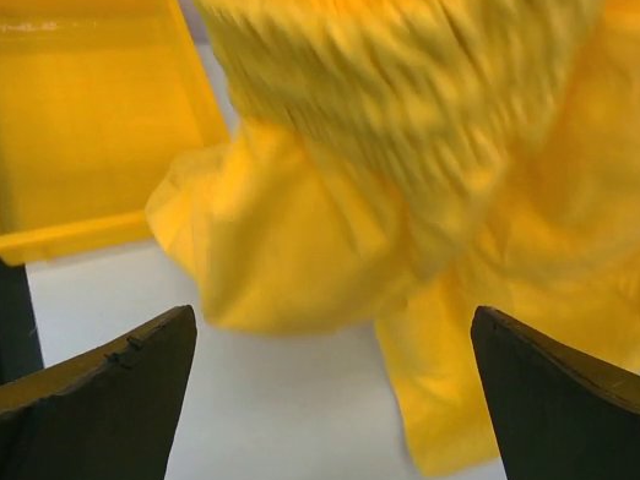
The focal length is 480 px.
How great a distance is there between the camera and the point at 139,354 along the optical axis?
10.9cm

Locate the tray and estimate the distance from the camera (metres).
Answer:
[74,125], 0.556 metres

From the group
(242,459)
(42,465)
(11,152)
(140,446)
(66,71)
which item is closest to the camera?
(42,465)

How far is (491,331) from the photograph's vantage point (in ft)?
0.439

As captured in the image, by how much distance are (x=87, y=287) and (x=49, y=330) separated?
0.051m

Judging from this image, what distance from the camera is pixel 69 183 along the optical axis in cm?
51.7

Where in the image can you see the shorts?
[429, 152]

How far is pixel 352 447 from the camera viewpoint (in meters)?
0.442

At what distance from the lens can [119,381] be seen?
99 millimetres

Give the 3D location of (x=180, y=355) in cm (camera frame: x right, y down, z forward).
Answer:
(-4.0, 3.3, 13.7)

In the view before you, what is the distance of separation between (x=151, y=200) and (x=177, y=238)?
60 mm

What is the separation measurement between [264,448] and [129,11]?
1.911 feet

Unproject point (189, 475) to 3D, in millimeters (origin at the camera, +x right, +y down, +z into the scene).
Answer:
(-111, 201, 400)

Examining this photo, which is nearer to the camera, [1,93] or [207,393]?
[207,393]

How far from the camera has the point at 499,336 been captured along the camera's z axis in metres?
0.127

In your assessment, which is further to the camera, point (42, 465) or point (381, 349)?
point (381, 349)

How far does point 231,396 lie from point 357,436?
0.413 feet

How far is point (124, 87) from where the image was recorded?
0.602m

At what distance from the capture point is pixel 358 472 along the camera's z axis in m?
0.432
